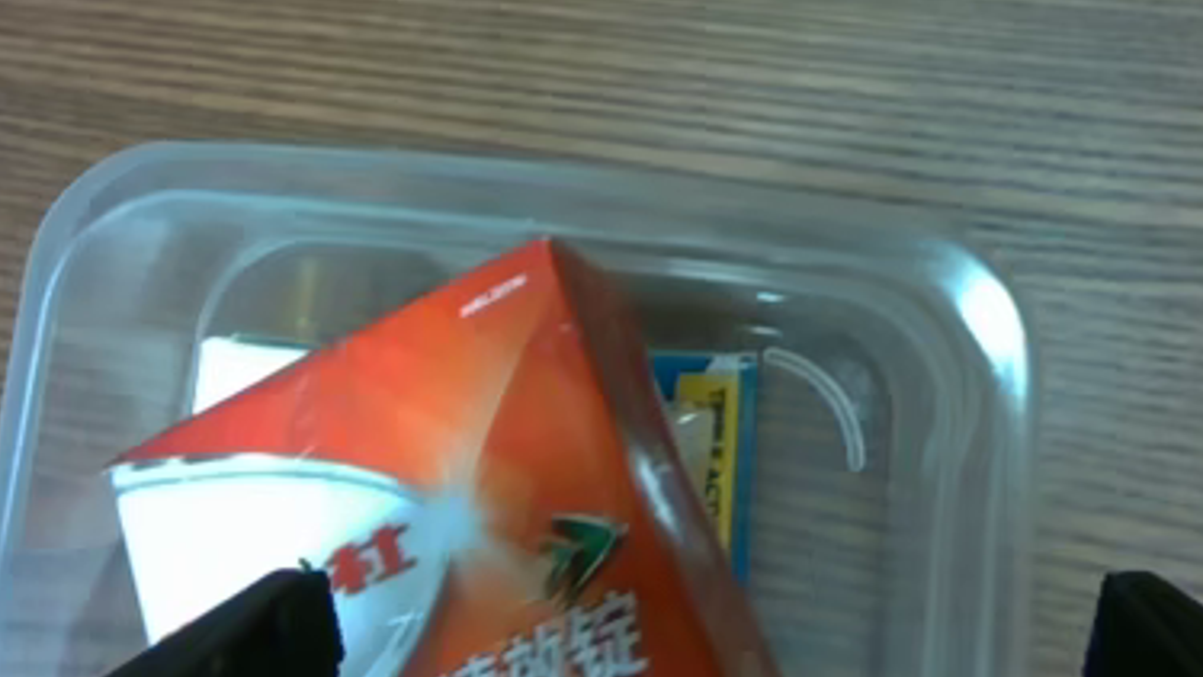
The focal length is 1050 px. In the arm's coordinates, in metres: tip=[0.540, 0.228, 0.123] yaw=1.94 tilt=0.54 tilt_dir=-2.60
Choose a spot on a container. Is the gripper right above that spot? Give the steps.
Container: pixel (210, 242)
Going straight down, the gripper lands at: (715, 581)
Offset right in the image ~ -0.129 m
Offset up in the image ~ 0.051 m
Image right, in the arm's axes = (cos(yaw), sin(yaw)) = (cos(1.94), sin(1.94)) = (-0.361, 0.933)
Image up, in the arm's axes = (-sin(yaw), cos(yaw)) = (-0.933, -0.361)
Move = offset right * image right + offset up * image up = -0.129 * (-0.361, 0.933) + 0.051 * (-0.933, -0.361) = (-0.001, -0.139) m
Goal = tip + move = (0.540, 0.228) + (-0.001, -0.139) = (0.539, 0.089) m
Distance to move = sqrt((-0.001)**2 + (-0.139)**2) = 0.139 m
Lined up (within 0.02 m)? 0.139 >= 0.02, so no
